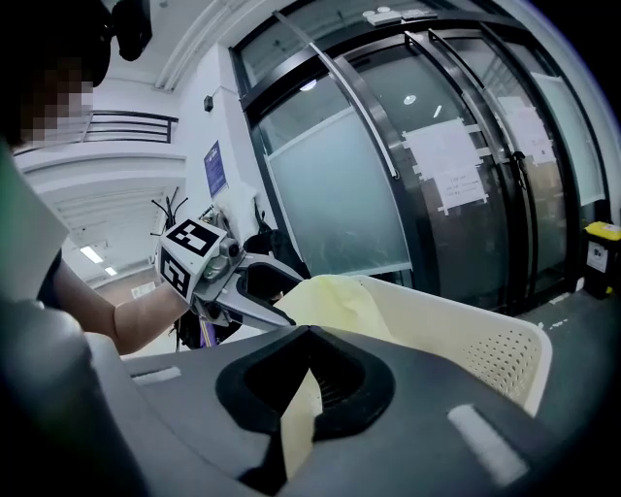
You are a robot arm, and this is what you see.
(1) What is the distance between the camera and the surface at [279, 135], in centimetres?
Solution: 116.1 centimetres
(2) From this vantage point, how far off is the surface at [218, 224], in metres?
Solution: 0.832 metres
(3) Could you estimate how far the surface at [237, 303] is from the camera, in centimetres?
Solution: 15.4 centimetres
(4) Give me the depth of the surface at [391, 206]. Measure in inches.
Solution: 35.7 inches
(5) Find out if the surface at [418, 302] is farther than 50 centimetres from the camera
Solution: No
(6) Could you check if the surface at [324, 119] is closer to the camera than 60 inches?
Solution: Yes
